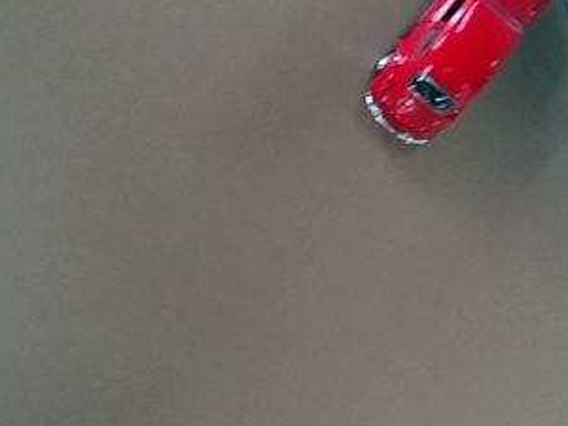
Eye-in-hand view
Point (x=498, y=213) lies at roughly 368 mm from the camera.
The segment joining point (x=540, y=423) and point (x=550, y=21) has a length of 205 mm.
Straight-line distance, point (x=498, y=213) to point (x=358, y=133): 83 mm.
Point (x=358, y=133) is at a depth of 345 mm.
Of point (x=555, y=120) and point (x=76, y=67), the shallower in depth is point (x=76, y=67).
